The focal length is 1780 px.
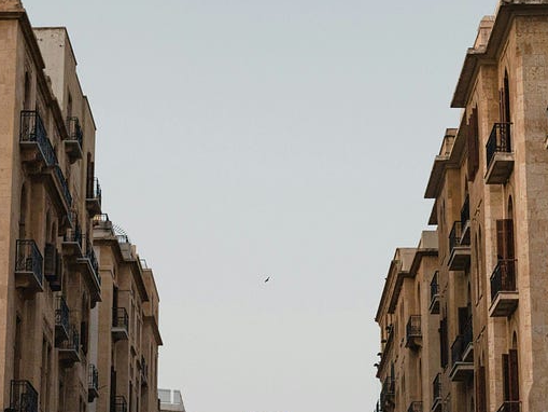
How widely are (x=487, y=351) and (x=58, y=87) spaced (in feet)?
56.0

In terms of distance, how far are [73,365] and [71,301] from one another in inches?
81.2

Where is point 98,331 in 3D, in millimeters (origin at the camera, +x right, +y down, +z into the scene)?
(-6650, 4752, 67293)

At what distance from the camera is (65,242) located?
2113 inches

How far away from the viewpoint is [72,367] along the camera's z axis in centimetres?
5661

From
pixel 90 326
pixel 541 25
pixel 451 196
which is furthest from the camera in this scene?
pixel 90 326

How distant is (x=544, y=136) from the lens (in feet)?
134

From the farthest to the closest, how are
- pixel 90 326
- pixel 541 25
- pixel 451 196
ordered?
pixel 90 326 > pixel 451 196 > pixel 541 25

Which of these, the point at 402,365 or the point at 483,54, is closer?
the point at 483,54

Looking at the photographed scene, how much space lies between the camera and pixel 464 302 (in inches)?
2101

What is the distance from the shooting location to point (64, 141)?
53.2 metres

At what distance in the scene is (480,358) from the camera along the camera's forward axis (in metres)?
47.1

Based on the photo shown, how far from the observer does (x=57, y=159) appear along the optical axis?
5157 centimetres

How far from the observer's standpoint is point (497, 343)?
43524mm

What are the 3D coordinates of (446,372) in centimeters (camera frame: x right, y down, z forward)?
(561, 542, 5800)

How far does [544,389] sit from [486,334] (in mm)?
5440

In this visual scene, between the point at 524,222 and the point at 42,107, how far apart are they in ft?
48.2

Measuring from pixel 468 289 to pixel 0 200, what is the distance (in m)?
15.4

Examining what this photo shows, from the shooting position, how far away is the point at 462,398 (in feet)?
178

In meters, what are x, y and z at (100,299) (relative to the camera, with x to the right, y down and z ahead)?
(-6.42, 3.45, 65.79)

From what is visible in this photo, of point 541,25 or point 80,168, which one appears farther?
point 80,168

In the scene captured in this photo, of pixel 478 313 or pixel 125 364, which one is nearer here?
pixel 478 313

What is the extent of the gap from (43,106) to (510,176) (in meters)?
13.6
